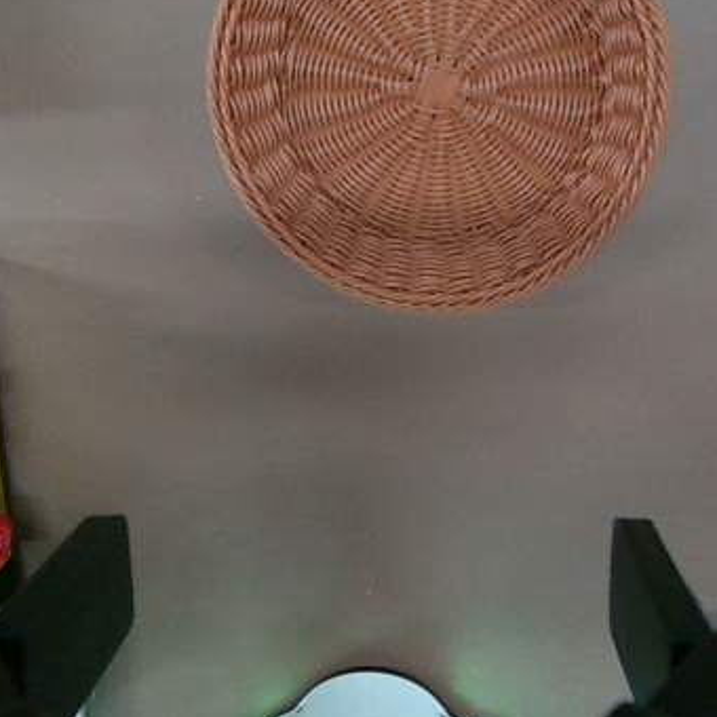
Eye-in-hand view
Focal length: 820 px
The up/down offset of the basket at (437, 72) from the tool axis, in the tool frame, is 0.118 metres up.
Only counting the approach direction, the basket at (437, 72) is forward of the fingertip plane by 0.414 metres.
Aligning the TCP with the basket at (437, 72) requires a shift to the right.
